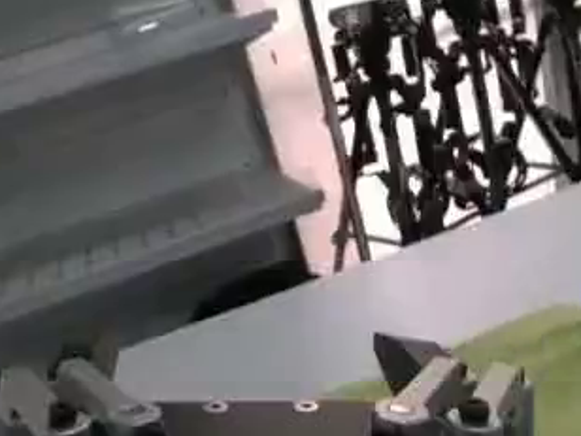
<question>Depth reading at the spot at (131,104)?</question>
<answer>In this image, the depth of the spot at (131,104) is roughly 1.43 m.</answer>
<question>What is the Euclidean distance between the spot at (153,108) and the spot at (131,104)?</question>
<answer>From the spot at (153,108) to the spot at (131,104) it is 0.05 m.</answer>
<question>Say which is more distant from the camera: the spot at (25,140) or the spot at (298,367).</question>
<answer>From the camera's viewpoint, the farther of the spot at (25,140) and the spot at (298,367) is the spot at (25,140).</answer>
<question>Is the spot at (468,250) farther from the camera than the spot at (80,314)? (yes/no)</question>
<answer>No</answer>
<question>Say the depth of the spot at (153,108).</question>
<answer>In camera coordinates, the spot at (153,108) has a depth of 1.45 m.</answer>
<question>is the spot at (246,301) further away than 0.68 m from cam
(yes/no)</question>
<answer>Yes</answer>
